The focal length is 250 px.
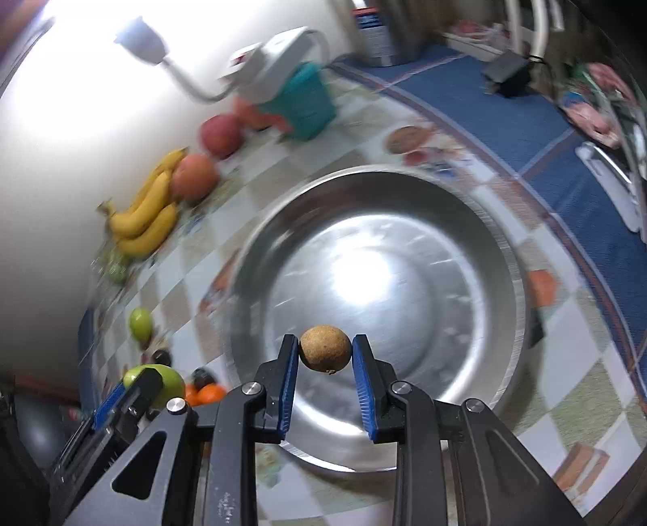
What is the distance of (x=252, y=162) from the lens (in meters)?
0.32

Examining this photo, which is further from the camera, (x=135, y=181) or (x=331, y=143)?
(x=135, y=181)

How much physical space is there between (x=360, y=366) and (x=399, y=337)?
8.9 centimetres

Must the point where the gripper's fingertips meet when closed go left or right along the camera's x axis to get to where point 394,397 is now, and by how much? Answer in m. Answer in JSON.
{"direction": "right", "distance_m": 0.022}

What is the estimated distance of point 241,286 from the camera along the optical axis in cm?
21.5

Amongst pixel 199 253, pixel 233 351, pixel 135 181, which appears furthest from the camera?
pixel 135 181

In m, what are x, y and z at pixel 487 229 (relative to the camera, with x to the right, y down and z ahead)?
(0.115, -0.034, 0.143)

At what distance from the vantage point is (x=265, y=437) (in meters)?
0.06

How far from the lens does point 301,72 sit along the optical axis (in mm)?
208

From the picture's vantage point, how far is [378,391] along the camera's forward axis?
76mm

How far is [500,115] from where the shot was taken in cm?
18.6

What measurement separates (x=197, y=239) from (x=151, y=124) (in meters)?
0.27

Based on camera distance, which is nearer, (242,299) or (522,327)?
(522,327)

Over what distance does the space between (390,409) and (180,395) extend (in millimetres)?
141

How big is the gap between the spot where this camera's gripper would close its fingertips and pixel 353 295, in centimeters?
7.8

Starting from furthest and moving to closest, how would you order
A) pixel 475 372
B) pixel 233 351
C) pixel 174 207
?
pixel 174 207, pixel 233 351, pixel 475 372

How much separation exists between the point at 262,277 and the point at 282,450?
162mm

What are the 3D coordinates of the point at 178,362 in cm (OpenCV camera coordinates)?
(-18.1, 10.6, 26.2)

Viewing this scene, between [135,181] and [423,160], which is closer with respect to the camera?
[423,160]

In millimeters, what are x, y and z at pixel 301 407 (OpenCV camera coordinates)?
(-17, 106, 183)

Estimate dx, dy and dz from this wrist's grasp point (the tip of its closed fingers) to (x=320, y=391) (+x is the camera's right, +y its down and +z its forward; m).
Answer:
(-0.002, 0.054, 0.056)

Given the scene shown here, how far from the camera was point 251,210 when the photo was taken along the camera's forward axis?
278 millimetres

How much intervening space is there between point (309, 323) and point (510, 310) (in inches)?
6.20

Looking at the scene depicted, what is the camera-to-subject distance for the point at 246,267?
21.8 centimetres

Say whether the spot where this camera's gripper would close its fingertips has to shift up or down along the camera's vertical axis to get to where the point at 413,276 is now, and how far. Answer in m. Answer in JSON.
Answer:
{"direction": "up", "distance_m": 0.038}

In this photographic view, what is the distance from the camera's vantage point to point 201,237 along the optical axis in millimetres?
306

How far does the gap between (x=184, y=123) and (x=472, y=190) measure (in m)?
0.46
